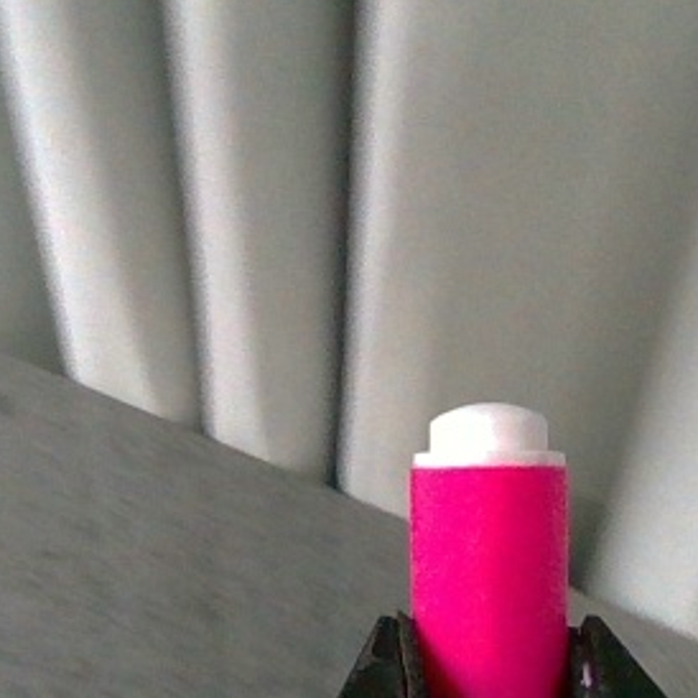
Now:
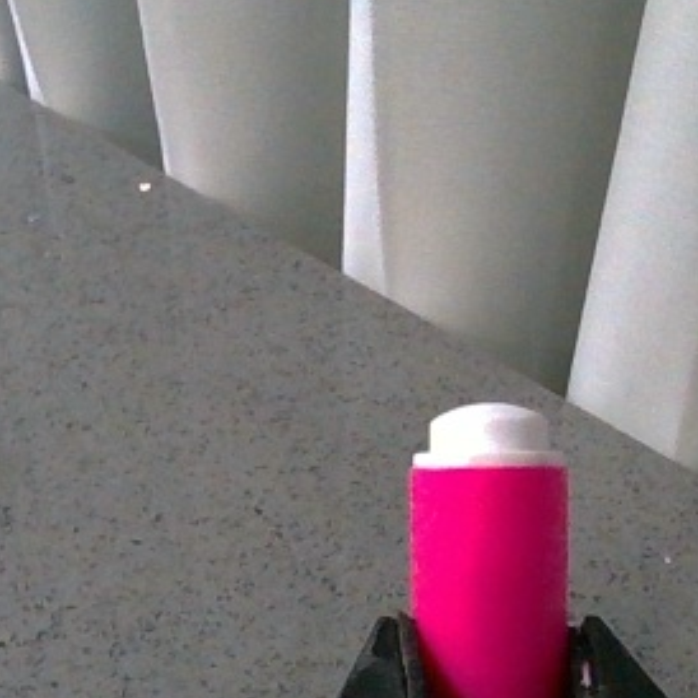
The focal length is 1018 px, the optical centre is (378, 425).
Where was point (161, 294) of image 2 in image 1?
out of view
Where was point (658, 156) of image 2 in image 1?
[34, 148]
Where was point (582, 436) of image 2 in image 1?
[75, 401]
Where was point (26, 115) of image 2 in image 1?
out of view
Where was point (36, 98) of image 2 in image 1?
out of view
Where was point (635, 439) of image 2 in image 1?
[125, 395]
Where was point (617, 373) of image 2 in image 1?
[88, 339]
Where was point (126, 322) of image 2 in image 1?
out of view
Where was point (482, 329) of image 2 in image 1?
out of view
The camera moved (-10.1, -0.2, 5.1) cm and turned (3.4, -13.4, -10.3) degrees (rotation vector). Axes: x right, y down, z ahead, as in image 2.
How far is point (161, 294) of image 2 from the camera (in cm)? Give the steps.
Match in image 1: out of view, so can't triangulate
Estimated depth ≈ 45.2 cm
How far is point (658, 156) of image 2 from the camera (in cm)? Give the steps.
Match in image 1: (34, 148)
Lens distortion: small
Corrected for the turn = (34, 148) rotated by (-3.4, 13.4, 10.3) degrees = (332, 189)
Parallax in x = 332 − 658 = -326 px
Pixels from centre = 332 − 378 = -46 px
Depth = (focal length × move right − pixels from centre × move ahead) / parallax = (1018 × (-10.1) − (-46) × 5.1) / (-326) = (-10281.8 − (-234.6)) / (-326) = -10047.2 / (-326) = 30.8 cm
